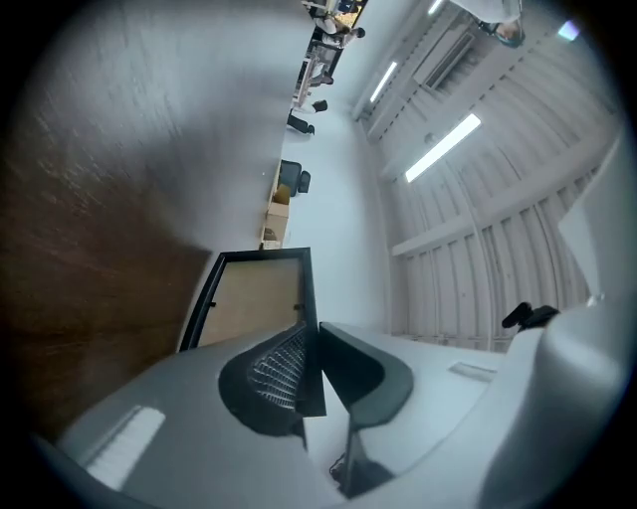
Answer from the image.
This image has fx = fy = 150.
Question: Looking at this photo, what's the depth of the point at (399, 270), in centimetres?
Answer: 221.3 centimetres or so.

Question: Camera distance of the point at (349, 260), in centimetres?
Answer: Maybe 203.3 centimetres.

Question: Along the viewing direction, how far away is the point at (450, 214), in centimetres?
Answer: Roughly 159.2 centimetres from the viewpoint.

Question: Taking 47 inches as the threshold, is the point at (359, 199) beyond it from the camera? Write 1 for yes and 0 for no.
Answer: 1

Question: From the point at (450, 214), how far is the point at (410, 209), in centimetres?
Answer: Looks like 73.3 centimetres.

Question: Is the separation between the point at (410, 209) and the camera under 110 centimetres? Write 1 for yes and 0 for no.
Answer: 0

